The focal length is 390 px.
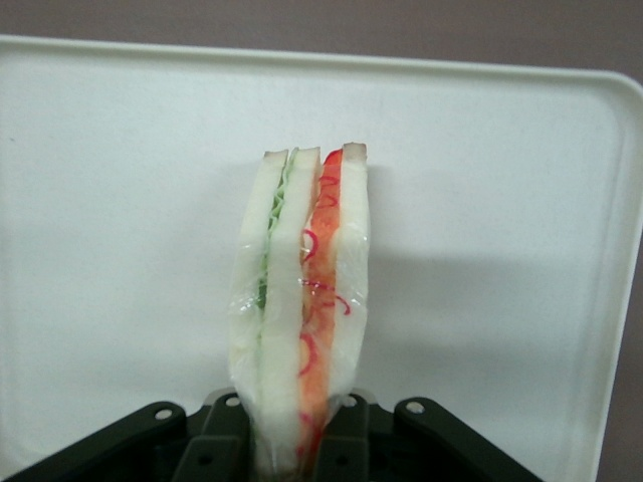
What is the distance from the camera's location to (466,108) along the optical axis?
8.30 inches

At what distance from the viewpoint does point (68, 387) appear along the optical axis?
24.3cm

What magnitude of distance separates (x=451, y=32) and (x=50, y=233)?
0.832 feet

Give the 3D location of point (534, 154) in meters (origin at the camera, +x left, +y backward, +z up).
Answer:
(-0.116, -0.213, 0.051)

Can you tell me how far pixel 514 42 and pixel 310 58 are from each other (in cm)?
11.0

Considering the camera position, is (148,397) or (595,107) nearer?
(595,107)

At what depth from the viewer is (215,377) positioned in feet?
0.79

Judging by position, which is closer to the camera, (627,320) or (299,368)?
(299,368)

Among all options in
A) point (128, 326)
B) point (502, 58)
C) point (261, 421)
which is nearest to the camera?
point (261, 421)

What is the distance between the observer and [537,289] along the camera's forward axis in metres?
0.22

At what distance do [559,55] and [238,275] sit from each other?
0.679 feet

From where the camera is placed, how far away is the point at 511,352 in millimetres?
231

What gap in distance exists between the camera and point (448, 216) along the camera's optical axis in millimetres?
219

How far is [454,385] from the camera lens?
0.23 meters

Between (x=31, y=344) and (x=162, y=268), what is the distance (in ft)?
0.32

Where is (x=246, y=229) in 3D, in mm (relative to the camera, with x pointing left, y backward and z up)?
(27, -134, 6)

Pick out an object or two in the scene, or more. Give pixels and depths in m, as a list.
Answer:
- sandwich (301, 311): 0.119 m
- cream tray (112, 201): 0.224 m

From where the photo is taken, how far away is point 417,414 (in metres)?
0.11
